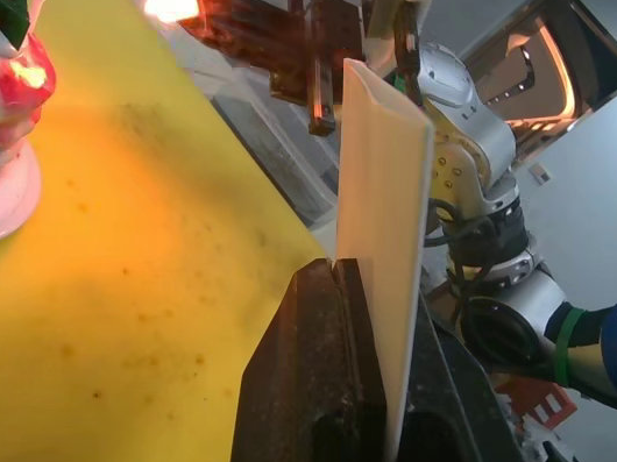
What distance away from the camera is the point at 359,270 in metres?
0.08

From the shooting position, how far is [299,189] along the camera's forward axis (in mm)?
494

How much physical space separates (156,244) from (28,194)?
0.08m

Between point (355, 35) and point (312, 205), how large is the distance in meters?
0.25

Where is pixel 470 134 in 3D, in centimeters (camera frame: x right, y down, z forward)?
(10.2, -6.1, 29.0)

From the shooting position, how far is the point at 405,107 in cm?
6.1

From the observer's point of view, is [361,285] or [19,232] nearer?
[361,285]

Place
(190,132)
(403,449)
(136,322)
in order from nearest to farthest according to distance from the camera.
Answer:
1. (403,449)
2. (136,322)
3. (190,132)

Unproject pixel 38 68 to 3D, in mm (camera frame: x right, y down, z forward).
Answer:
(-110, -66, 185)

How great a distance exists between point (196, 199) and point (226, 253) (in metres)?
0.05

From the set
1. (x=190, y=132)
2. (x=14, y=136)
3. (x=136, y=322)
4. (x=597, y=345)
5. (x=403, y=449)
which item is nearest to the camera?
(x=403, y=449)

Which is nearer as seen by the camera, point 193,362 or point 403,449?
point 403,449

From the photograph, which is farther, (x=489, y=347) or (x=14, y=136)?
(x=489, y=347)

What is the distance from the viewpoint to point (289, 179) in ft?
1.63

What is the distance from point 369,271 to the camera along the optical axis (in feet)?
0.23

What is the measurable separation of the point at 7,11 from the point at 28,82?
0.03 meters

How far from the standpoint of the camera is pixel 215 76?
2.075ft

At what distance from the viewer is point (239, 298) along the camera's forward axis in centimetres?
30.8

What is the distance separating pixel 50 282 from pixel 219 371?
97mm

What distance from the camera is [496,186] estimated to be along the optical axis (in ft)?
1.02

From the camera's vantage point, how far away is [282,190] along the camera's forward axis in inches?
19.85

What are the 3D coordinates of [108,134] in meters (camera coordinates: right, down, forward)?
(-0.137, -0.066, 0.313)

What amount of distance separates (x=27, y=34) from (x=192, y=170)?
0.641 feet
